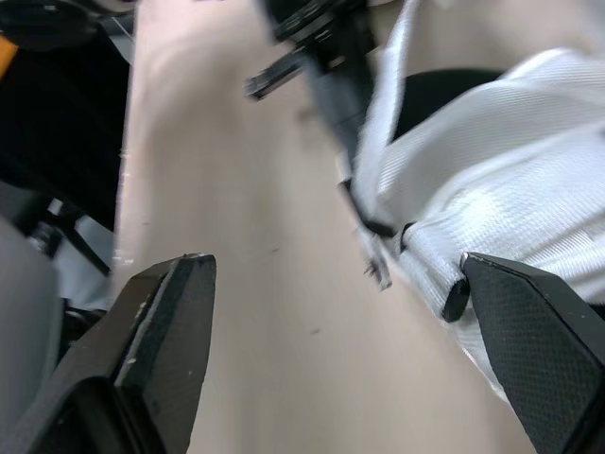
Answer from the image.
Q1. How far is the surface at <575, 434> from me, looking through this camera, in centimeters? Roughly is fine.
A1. The depth is 6 cm.

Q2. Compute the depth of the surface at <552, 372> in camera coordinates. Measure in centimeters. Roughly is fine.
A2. I'd estimate 7 cm.

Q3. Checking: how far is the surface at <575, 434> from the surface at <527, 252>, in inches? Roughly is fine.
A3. roughly 2 in

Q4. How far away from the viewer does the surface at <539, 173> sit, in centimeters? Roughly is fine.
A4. The camera is 11 cm from the surface at <539, 173>.

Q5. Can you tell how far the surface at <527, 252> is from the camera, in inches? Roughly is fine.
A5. 4 in, roughly.

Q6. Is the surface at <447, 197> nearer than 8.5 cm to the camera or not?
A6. nope

